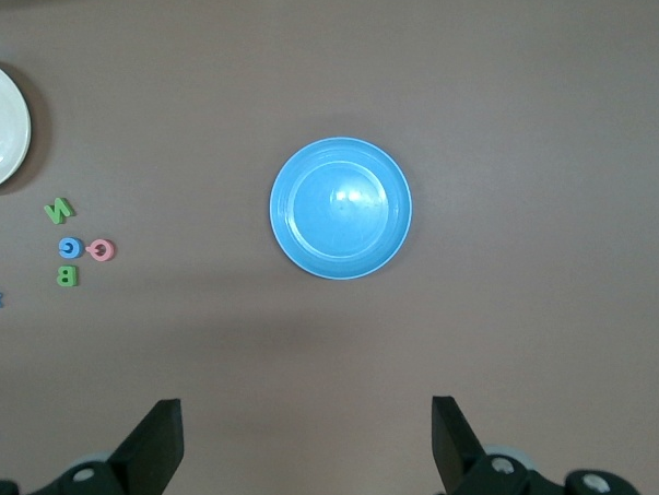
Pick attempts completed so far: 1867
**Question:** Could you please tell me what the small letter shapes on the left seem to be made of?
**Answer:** They seem to be made of plastic or foam.

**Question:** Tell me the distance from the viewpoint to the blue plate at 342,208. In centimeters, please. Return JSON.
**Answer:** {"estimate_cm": 60.8}

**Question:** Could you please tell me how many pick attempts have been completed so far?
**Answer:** 1867 pick attempts

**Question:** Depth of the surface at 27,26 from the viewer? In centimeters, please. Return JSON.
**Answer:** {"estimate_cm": 62.1}

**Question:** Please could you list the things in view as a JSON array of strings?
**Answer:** ["blue plate", "white plate, partly in view", "green letter shapes", "blue letter shape", "pink-red letter shape", "small blue piece at the left edge", "black gripper fingers", "grey-brown surface"]

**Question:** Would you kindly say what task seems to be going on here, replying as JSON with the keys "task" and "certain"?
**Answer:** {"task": "possibly picking up or arranging items on a tabletop", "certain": false}

